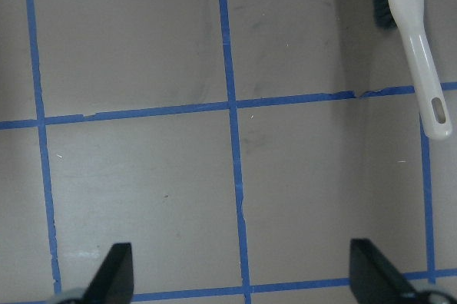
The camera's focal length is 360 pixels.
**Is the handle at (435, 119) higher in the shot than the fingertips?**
Yes.

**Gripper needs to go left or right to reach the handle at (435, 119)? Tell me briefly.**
From what I can see, right.

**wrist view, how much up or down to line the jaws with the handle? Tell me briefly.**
A correction of 0.039 m up.

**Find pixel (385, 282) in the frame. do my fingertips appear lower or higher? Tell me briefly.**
The fingertips are higher in the frame.

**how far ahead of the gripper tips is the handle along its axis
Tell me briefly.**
0.205 m forward.

